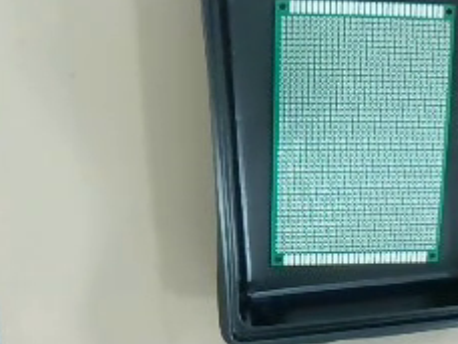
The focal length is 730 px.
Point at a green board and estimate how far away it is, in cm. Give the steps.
Location: (362, 67)
Edge pixels: (359, 264), (365, 2)
Apparent size = sqrt((365 - 359)**2 + (264 - 2)**2) = 262 px
Real size ~ 11.8 cm
Distance from the camera = focal length * real size / apparent size = 730 * 11.8 / 262 = 32.9 cm
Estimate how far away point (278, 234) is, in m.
0.327
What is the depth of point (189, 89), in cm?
30.7
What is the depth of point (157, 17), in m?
0.297
